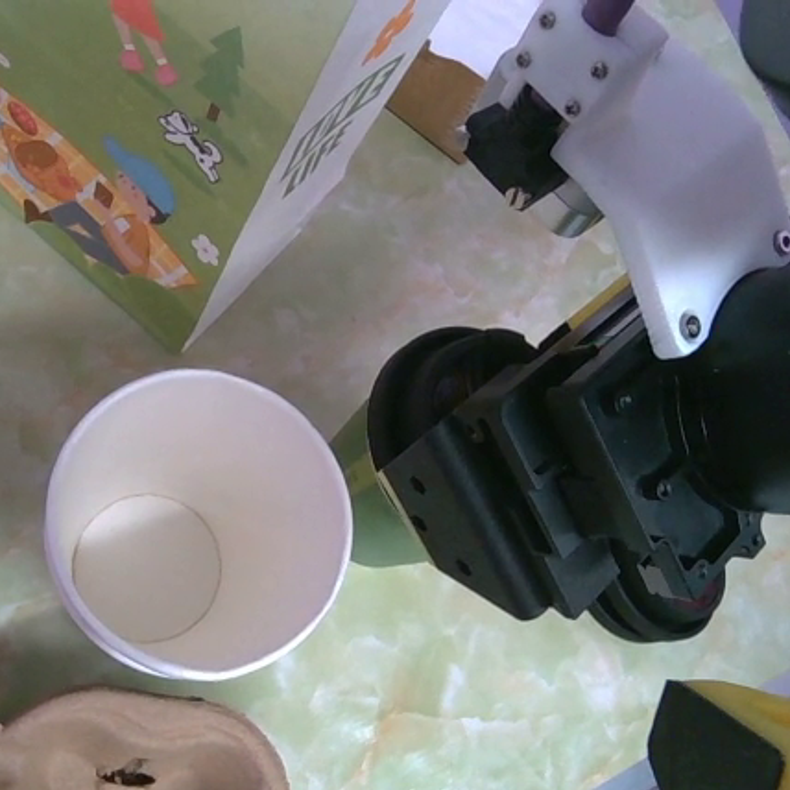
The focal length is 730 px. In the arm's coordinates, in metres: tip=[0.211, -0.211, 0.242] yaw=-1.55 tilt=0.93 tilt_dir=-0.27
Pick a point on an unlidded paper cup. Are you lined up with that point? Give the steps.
Unlidded paper cup: at (200, 521)
Spot straight below the gripper: (124, 699)
Gap right in the image ~ 0.031 m
Gap up in the image ~ 0.074 m
Image right, in the arm's axes = (cos(yaw), sin(yaw)) = (cos(-1.55), sin(-1.55)) = (0.021, -1.000)
Image up, in the arm's axes = (-sin(yaw), cos(yaw)) = (1.000, 0.021)
Move = gap right * image right + gap up * image up = 0.031 * (0.021, -1.000) + 0.074 * (1.000, 0.021) = (0.075, -0.029) m
Goal = tip + move = (0.211, -0.211) + (0.075, -0.029) = (0.286, -0.240) m
Distance to move = sqrt(0.075**2 + (-0.029)**2) = 0.080 m
Lined up (within 0.02 m)? 0.080 >= 0.02, so no
